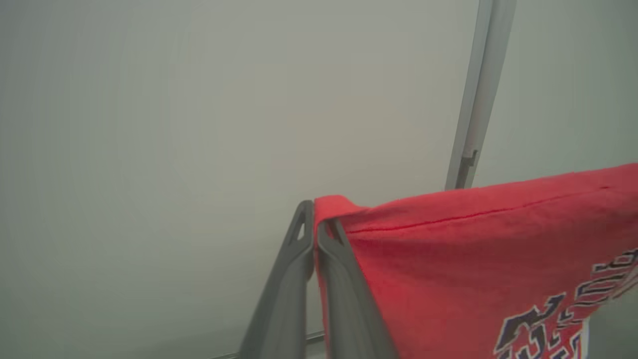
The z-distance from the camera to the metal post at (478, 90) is 0.440 metres.
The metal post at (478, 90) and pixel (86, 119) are 0.616 metres apart.
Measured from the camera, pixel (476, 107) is 0.452 metres away.
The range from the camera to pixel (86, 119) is 0.304 metres.
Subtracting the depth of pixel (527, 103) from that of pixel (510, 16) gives -0.068 metres.
